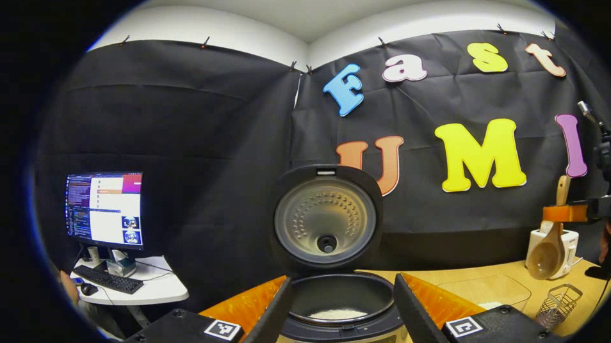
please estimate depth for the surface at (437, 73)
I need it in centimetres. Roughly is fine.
65 centimetres.
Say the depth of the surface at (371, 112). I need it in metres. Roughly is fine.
0.86 metres.
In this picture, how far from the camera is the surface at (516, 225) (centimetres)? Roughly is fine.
37 centimetres.
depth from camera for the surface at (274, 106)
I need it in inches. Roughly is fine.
43 inches.
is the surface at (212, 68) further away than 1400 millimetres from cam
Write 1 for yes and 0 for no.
0
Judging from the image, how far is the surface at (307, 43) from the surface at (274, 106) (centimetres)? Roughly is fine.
140 centimetres.
